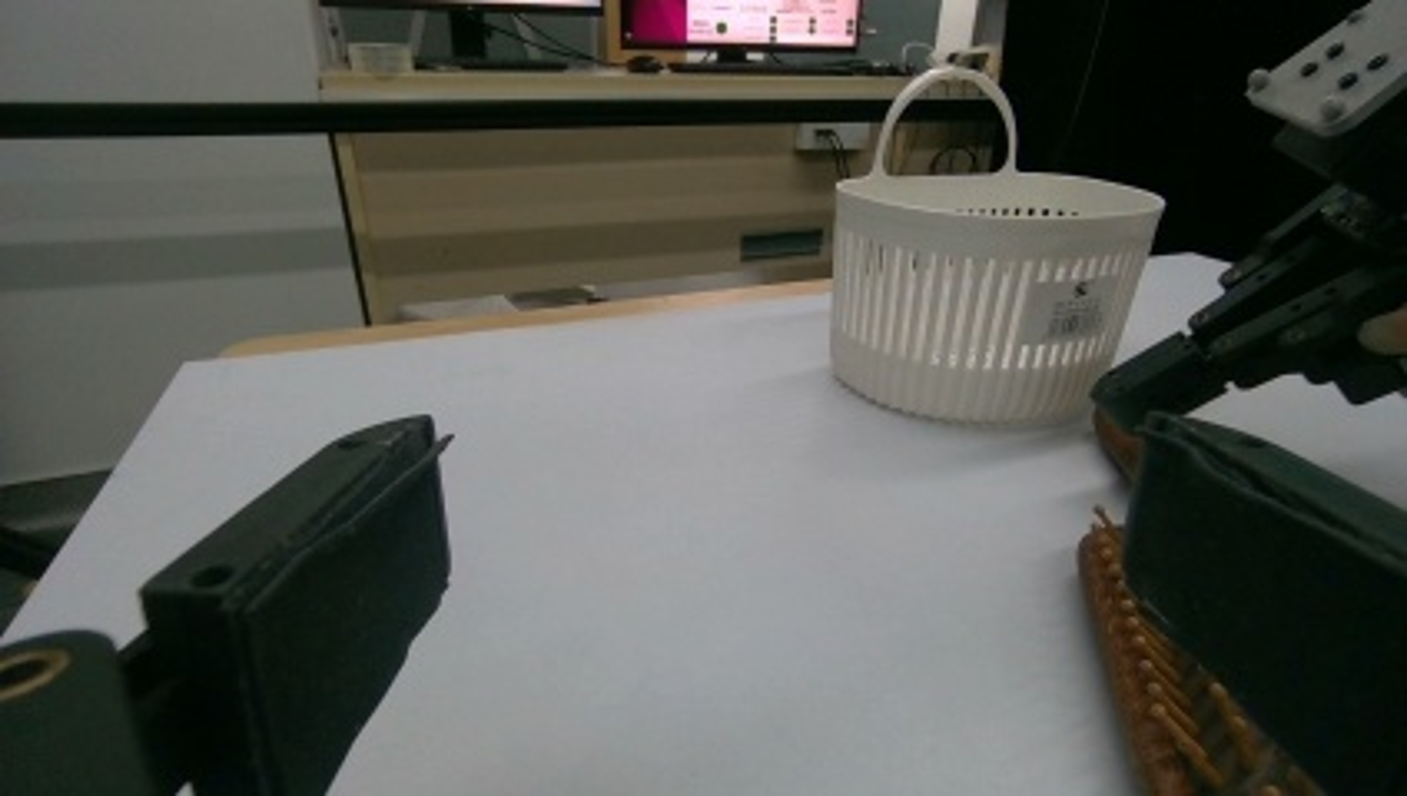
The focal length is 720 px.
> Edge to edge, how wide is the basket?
That'd be about 14.2 centimetres.
